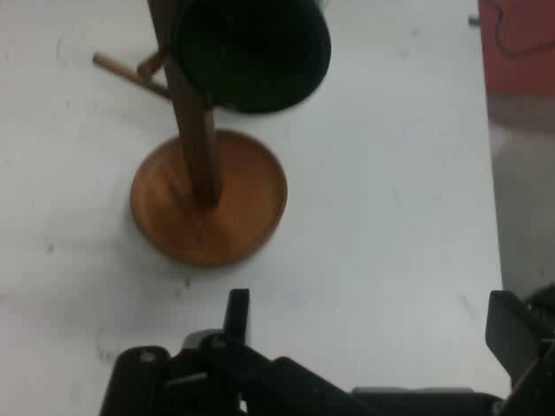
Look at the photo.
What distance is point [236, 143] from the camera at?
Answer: Somewhere near 54.9 cm.
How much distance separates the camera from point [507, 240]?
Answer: I'd estimate 128.0 cm.
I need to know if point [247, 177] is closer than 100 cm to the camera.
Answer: yes
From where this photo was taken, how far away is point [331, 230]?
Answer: Close to 51.1 cm.
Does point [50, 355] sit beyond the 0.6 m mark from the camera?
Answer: no
